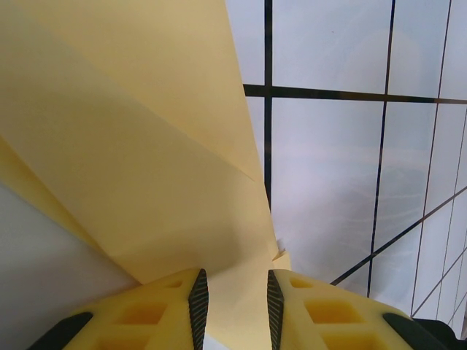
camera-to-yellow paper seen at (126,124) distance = 72 millimeters
